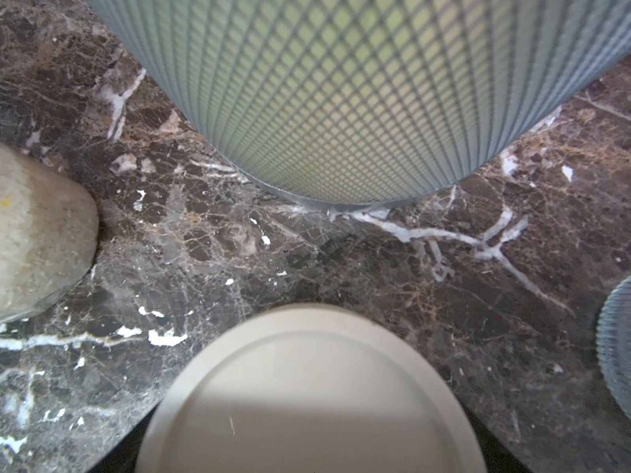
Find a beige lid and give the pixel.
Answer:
(312, 393)

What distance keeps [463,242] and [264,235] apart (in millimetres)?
108

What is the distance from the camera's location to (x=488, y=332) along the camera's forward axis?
0.442ft

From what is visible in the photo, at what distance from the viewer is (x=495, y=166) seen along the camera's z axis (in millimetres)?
153

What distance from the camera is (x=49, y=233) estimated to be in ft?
0.393

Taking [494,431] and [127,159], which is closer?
[494,431]

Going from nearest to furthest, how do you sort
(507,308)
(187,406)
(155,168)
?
(187,406) → (507,308) → (155,168)

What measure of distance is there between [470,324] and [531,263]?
0.045m

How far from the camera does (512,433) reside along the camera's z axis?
12.5 cm

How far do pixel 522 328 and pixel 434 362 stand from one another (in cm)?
4.7

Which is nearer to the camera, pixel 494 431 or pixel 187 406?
pixel 187 406

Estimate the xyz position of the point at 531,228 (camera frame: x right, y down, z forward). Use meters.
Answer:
(0.115, -0.004, 0.145)

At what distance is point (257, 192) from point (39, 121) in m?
0.154

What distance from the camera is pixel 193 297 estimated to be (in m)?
0.142

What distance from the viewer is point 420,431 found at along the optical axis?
6.0 centimetres

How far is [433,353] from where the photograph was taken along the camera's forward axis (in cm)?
13.3

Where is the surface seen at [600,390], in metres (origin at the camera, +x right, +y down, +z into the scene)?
(0.135, 0.068, 0.129)

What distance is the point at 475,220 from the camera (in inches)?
5.78
